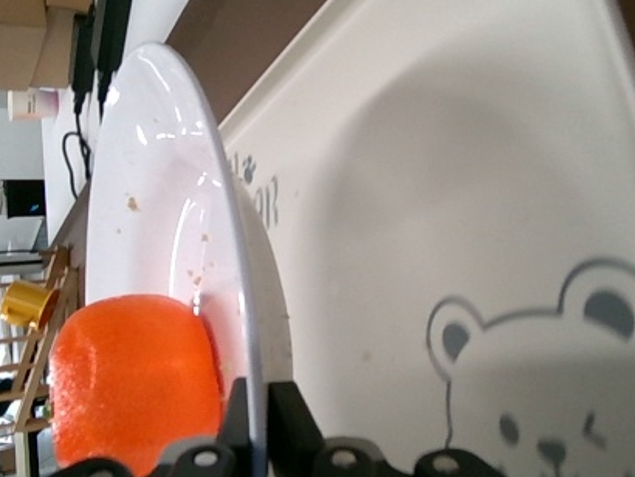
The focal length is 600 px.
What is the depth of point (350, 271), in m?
0.303
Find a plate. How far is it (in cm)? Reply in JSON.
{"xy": [149, 180], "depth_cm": 24.2}
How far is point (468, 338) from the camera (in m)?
0.236
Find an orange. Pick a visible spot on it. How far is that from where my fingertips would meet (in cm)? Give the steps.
Where the fingertips would meet: pixel (276, 416), depth: about 16.4 cm
Orange: pixel (127, 383), depth: about 19.3 cm
Forward = object depth - fingertip depth = 19.3 - 16.4 = 2.9 cm
Right of the fingertips: about -5.0 cm
Down from the fingertips: about 0.0 cm
Distance = sqrt(forward^2 + right^2 + down^2) = sqrt(2.9^2 + (-5.0)^2 + 0.0^2) = 5.8 cm
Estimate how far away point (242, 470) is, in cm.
13.0
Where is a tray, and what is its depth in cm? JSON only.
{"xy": [466, 180], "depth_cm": 23.5}
